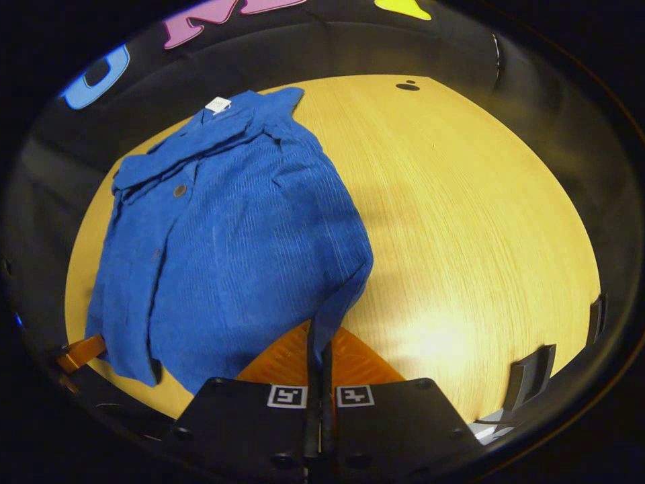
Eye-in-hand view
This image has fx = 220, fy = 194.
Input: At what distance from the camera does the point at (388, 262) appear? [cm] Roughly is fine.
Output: 19cm
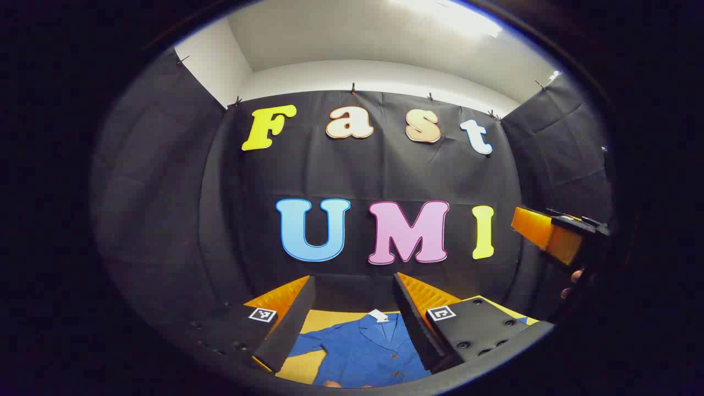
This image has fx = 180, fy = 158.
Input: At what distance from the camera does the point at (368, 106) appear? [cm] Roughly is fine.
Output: 84cm
